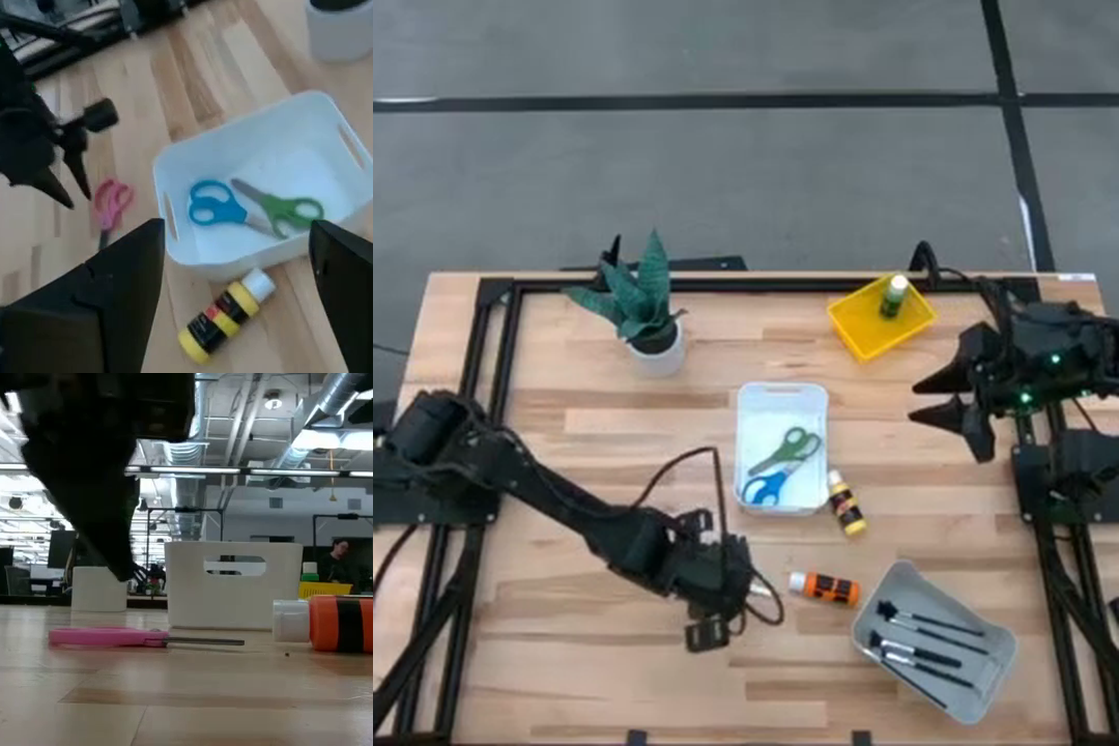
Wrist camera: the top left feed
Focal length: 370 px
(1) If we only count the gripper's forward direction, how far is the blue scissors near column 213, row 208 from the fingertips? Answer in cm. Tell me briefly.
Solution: 28.4 cm along the approach axis.
